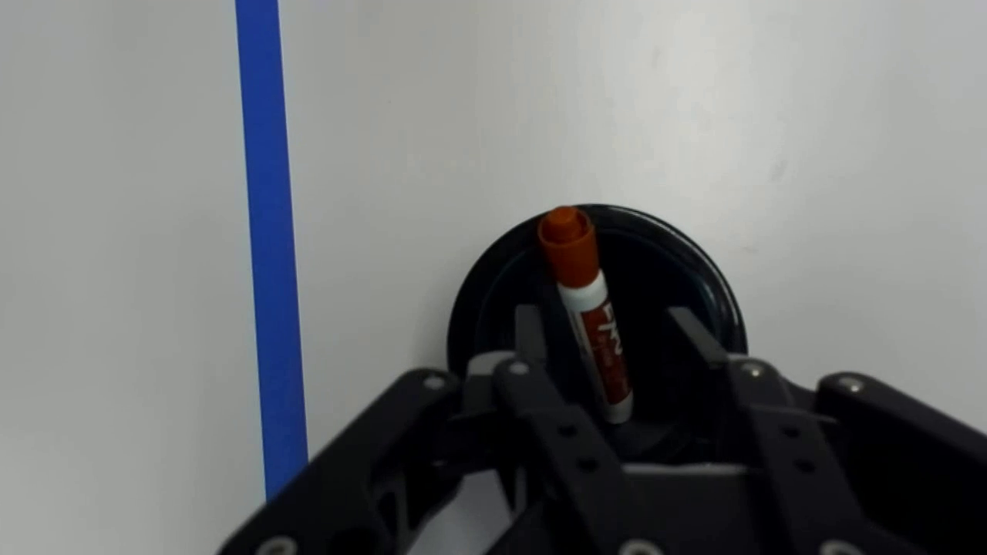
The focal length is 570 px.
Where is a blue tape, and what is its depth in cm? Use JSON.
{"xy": [258, 33], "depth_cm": 30.9}
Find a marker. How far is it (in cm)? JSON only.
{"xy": [567, 232], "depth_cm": 18.1}
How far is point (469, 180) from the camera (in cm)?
29.6
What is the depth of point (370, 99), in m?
0.302
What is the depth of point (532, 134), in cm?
29.5
